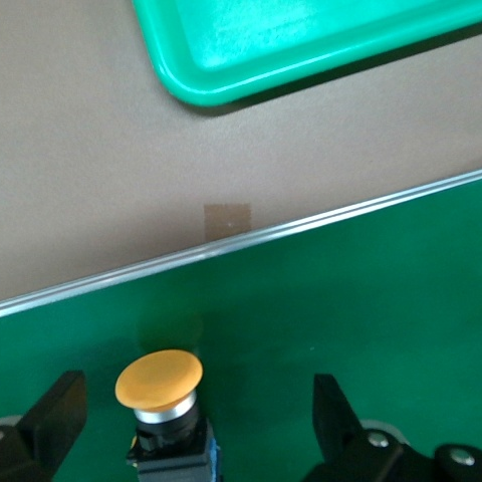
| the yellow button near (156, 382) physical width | 3.7 cm |
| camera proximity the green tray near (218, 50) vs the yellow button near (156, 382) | the yellow button |
